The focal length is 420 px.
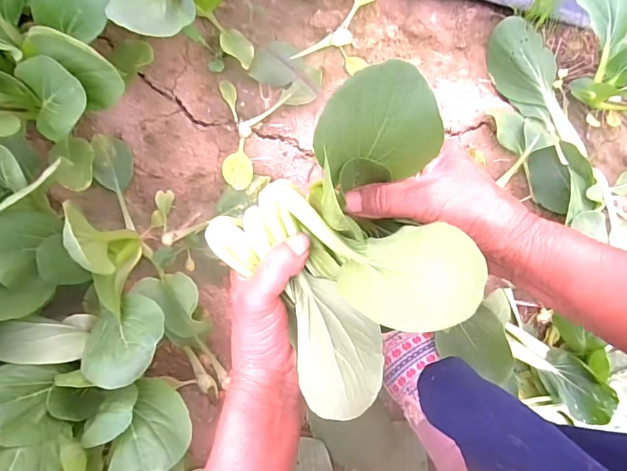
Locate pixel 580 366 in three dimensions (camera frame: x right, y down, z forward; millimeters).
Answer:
(294, 144, 432)

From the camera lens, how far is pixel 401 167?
0.900 ft

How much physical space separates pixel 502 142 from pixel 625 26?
16.6 cm

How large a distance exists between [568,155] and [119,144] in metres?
0.485

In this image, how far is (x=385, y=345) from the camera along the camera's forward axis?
42.7cm

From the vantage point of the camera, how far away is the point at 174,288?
383mm

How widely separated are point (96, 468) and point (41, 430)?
50mm

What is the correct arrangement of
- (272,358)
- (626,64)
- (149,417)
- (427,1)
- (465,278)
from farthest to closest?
(427,1) > (626,64) > (149,417) > (272,358) > (465,278)

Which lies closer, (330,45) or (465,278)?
(465,278)

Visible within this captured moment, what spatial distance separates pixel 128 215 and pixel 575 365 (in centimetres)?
51.1

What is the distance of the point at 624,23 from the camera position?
0.403 meters

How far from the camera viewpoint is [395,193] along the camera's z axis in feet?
0.920

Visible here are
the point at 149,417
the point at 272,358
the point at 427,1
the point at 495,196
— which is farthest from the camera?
the point at 427,1

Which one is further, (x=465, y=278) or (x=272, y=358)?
(x=272, y=358)

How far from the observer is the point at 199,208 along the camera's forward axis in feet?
1.532

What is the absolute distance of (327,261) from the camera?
0.287 metres

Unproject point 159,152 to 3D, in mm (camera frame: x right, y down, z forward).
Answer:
(-159, -87, 453)

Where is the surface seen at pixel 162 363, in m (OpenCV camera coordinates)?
(-0.156, 0.134, 0.454)

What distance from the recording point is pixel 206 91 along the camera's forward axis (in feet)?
1.500

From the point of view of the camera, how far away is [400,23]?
483 millimetres

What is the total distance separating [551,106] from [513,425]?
39.4cm

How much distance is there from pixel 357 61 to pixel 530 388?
427 mm

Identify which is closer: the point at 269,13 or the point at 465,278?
the point at 465,278
